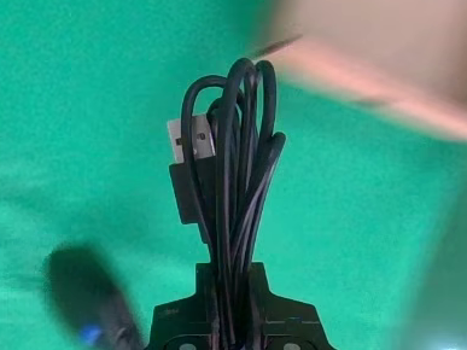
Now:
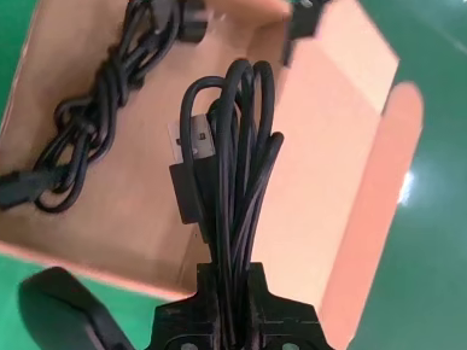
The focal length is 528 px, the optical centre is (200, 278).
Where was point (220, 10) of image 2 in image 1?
out of view
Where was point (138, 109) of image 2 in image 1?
out of view
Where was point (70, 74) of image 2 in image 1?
out of view
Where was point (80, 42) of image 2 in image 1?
out of view
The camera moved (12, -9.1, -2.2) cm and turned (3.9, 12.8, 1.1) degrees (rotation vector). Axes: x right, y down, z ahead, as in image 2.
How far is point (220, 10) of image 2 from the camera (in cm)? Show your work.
Same point in image 1: out of view, so can't triangulate
Depth by eye ≈ 42.6 cm
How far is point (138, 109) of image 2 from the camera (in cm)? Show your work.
Same point in image 1: out of view, so can't triangulate
Depth by eye ≈ 40.8 cm
